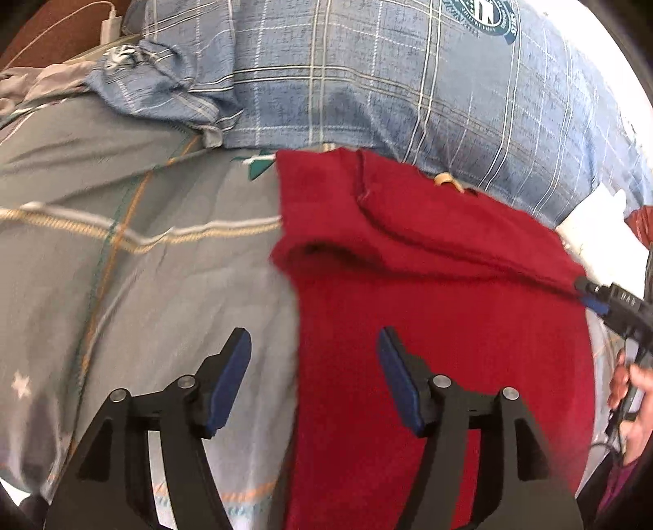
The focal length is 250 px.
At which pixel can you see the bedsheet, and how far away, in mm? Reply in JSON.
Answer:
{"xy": [123, 285], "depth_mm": 155}

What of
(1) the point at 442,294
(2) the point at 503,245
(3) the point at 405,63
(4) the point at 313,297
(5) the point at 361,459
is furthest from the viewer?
(3) the point at 405,63

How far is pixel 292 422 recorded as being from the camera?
4.55 inches

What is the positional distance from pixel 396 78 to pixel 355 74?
0.178 feet

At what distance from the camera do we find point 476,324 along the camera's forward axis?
16.1cm

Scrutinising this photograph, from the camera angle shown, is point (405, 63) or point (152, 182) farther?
point (405, 63)

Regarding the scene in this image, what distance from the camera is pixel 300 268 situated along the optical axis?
161 millimetres

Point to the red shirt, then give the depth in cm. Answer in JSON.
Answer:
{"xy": [441, 326], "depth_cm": 15.7}

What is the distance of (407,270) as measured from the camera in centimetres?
17.4

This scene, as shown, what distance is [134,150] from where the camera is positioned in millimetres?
175

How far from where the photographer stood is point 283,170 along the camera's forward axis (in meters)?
0.208

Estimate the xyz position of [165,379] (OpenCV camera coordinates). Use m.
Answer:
(-0.090, 0.068, 0.121)

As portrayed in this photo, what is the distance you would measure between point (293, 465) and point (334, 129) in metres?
0.351

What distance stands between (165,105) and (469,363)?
0.375 m

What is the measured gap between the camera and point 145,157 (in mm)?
185

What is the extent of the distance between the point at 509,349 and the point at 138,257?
1.031 feet

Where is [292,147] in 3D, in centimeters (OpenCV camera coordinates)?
(-3.0, -15.9, 30.9)

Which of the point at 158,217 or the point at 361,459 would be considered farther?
the point at 158,217

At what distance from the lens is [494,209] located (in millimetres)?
253
